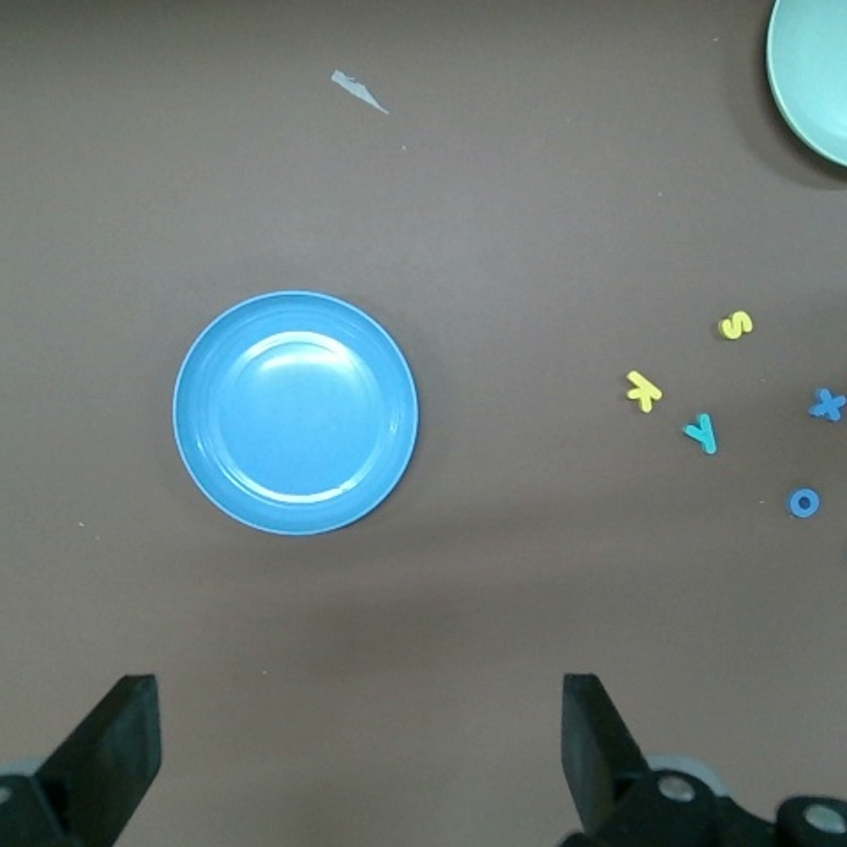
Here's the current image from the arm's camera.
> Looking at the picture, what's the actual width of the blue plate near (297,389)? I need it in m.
roughly 0.195 m
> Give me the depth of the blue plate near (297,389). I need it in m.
roughly 0.567 m
